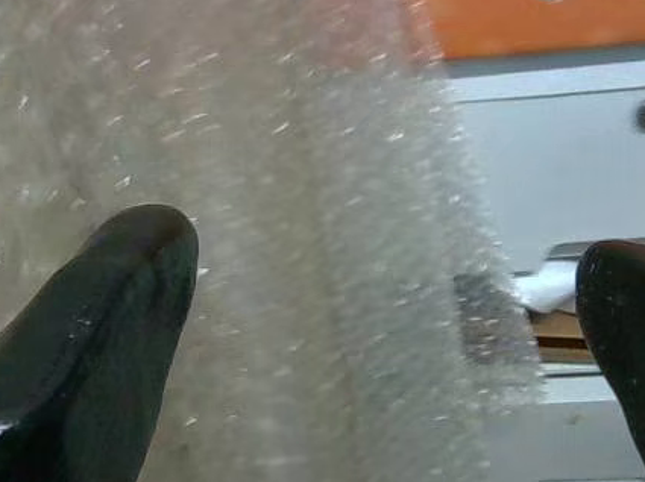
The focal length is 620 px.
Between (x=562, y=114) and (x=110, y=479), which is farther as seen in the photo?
(x=562, y=114)

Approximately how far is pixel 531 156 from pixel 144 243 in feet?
1.204

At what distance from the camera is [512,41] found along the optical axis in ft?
1.169

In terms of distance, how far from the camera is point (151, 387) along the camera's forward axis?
0.273 feet

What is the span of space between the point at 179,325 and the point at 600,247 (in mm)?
66

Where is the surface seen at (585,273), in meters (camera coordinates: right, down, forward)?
(0.042, 0.005, 0.099)

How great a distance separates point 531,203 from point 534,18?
0.133m

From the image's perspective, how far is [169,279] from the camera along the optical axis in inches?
3.46

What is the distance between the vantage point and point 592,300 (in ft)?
0.316

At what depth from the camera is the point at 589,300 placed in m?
0.098

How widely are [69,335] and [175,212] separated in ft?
0.118

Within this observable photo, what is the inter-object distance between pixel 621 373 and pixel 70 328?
0.243 feet

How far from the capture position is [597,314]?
0.313 ft

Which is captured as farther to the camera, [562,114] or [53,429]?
[562,114]

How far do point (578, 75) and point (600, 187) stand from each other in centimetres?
8.9

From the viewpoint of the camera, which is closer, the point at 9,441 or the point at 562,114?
the point at 9,441

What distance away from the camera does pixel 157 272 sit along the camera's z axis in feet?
0.271

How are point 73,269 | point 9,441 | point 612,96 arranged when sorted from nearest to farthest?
point 9,441 < point 73,269 < point 612,96

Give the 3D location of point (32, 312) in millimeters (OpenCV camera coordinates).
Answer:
(-32, 8, 70)

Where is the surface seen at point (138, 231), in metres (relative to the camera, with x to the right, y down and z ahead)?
(-0.025, -0.001, 0.086)

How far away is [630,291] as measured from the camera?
0.277 ft

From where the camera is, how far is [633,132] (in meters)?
0.395

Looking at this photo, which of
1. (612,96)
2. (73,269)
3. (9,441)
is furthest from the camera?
(612,96)
